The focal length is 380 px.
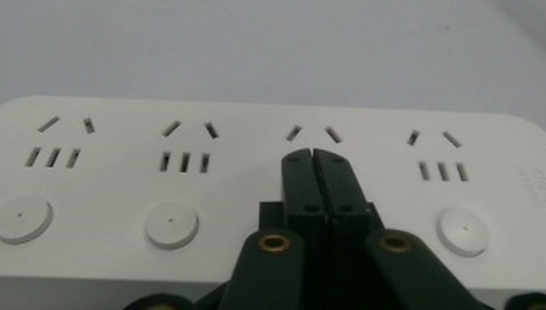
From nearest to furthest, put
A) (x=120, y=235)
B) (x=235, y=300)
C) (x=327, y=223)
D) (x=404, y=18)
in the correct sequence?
(x=235, y=300), (x=327, y=223), (x=120, y=235), (x=404, y=18)

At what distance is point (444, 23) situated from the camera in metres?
0.232

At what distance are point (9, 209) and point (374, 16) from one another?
0.213m

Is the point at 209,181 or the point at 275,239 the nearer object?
the point at 275,239

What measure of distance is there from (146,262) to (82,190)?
0.032m

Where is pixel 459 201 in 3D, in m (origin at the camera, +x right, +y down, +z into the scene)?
(0.057, 0.014, 0.114)

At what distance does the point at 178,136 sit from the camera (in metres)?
0.126

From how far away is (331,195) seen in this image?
8.2 centimetres

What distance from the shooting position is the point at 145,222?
4.15 inches

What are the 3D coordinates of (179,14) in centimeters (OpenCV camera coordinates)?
(-5.5, -8.3, 22.6)

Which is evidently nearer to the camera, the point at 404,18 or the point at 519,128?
the point at 519,128

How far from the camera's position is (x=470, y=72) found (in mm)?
203

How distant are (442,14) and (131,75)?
0.191 m

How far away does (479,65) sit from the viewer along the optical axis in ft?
0.680

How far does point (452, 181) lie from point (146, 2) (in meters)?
0.204

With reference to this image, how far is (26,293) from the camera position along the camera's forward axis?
10.3 centimetres

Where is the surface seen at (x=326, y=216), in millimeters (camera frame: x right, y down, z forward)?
(11, 13, 79)

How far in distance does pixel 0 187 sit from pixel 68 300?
3.9cm

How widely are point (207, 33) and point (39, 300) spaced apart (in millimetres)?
158

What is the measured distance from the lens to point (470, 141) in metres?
0.129

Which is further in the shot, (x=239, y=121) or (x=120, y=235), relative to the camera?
(x=239, y=121)

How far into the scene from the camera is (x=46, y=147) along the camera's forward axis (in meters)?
0.120

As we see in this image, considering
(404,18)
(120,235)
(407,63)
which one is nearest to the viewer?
(120,235)
